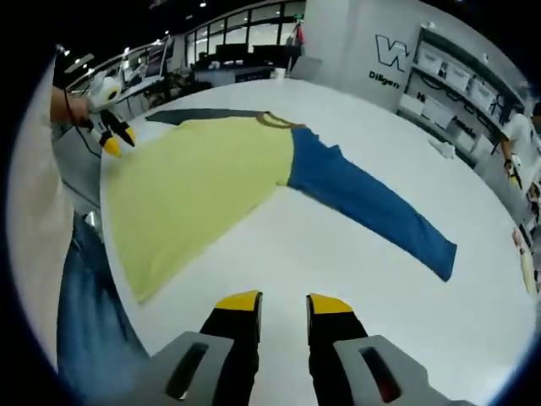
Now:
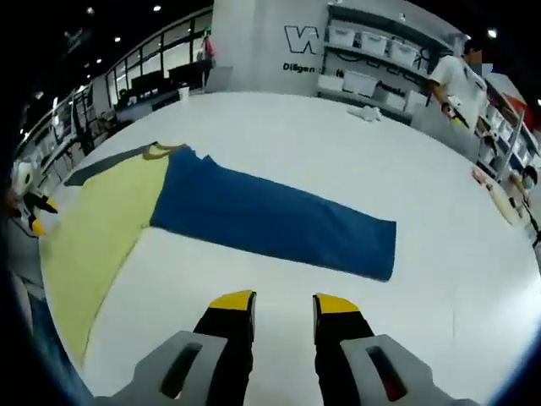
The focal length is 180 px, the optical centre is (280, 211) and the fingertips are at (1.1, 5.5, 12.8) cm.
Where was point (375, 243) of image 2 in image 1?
[443, 253]
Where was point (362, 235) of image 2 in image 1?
[436, 245]
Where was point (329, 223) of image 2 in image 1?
[419, 229]
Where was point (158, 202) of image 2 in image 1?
[293, 168]
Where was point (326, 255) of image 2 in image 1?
[416, 250]
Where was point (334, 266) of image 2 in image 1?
[419, 259]
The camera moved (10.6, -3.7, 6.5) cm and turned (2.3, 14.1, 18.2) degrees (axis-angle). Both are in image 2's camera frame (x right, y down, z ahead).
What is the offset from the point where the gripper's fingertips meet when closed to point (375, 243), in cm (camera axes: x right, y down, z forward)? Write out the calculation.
Same point in image 1: (443, 253)
Lens distortion: too large to triangulate
Depth by eye ≈ 18.9 cm
Right of the camera ≈ 11.2 cm
Down from the camera ≈ 3.7 cm
Offset = (right, down, depth) - fingertips = (11.2, 3.7, 18.9) - (1.1, 5.5, 12.8) = (10.1, -1.8, 6.1) cm
Would the fingertips close on that exact spot? no
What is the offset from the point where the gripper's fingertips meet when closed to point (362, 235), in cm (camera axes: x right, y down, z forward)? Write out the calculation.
Same point in image 1: (436, 245)
Lens distortion: too large to triangulate
Depth by eye ≈ 19.6 cm
Right of the camera ≈ 9.6 cm
Down from the camera ≈ 2.8 cm
Offset = (right, down, depth) - fingertips = (9.6, 2.8, 19.6) - (1.1, 5.5, 12.8) = (8.5, -2.7, 6.8) cm
Would the fingertips close on that exact spot? no
